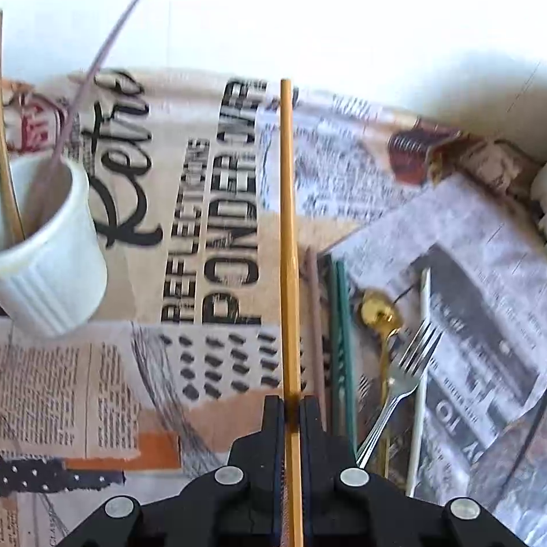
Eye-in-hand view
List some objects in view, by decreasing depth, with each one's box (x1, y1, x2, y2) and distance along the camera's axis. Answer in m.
- gold spoon: [359, 290, 404, 477]; 0.269 m
- green straw: [334, 260, 358, 455]; 0.257 m
- silver fork: [357, 321, 442, 468]; 0.245 m

